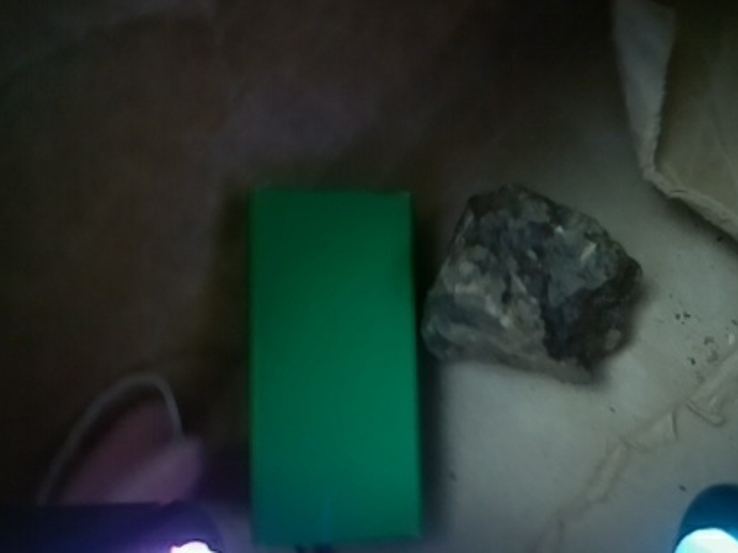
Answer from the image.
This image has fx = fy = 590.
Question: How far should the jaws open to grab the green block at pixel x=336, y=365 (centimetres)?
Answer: 2.8 centimetres

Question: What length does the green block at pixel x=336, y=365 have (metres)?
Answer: 0.060 metres

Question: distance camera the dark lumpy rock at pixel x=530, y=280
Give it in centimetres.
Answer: 8.9 centimetres

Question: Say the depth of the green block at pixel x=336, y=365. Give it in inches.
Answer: 3.9 inches

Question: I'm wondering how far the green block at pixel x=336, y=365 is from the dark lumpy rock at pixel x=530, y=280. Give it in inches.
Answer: 1.4 inches

